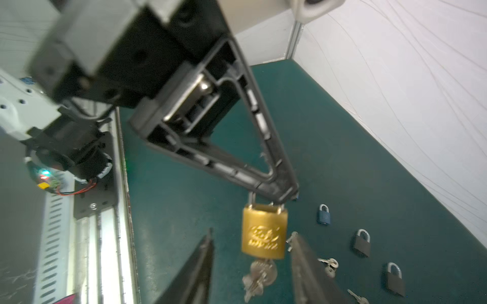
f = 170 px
Getting the TCP in line with the brass padlock at (264, 222) takes 0.8cm right and 1.1cm up.
Going by the hand-eye camera, the hand must shift toward the silver key at (262, 276) down.
Compared with the jaws, the blue padlock at (323, 213) is off to the right.
